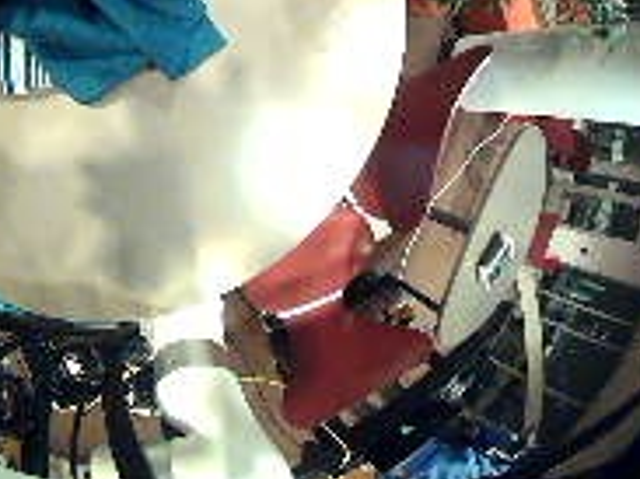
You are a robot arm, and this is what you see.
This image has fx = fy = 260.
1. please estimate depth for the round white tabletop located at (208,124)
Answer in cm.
25.1 cm
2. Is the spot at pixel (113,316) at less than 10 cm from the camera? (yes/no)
no
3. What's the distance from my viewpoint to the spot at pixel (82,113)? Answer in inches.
7.0 in
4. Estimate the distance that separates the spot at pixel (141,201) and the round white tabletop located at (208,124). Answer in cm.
11.7 cm
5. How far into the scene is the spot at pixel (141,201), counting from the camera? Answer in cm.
25.4 cm
